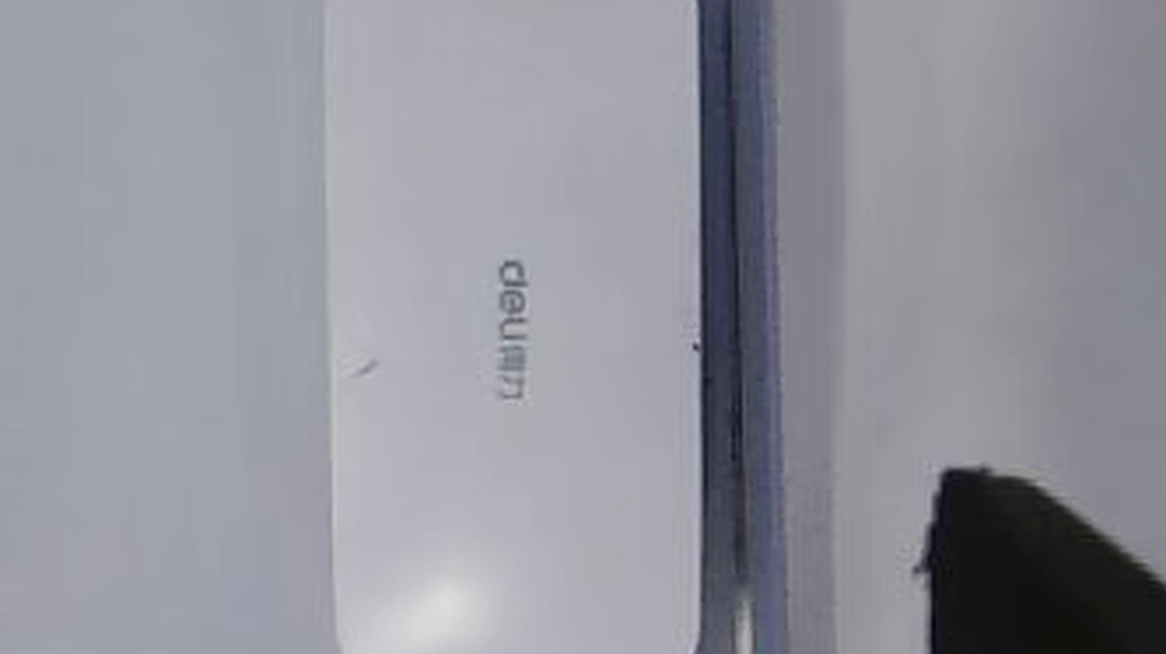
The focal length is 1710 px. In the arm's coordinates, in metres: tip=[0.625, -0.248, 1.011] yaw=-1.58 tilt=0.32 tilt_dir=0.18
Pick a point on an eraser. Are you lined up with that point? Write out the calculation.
Eraser: at (512, 316)
Where the gripper would land: (481, 287)
Gap right in the image ≈ 0.005 m
Gap up in the image ≈ -0.004 m
Image right, in the arm's axes = (cos(yaw), sin(yaw)) = (cos(-1.58), sin(-1.58)) = (-0.009, -1.000)
Image up, in the arm's axes = (-sin(yaw), cos(yaw)) = (1.000, -0.009)
Move = gap right × image right + gap up × image up = 0.005 × (-0.009, -1.000) + (-0.004) × (1.000, -0.009) = (-0.004, -0.005) m
New position = tip + move = (0.625, -0.248) + (-0.004, -0.005) = (0.621, -0.253) m
Length of the move = √((-0.004)² + (-0.005)²) = 0.006 m
Lined up (within 0.02 m)? 0.006 < 0.02, so yes
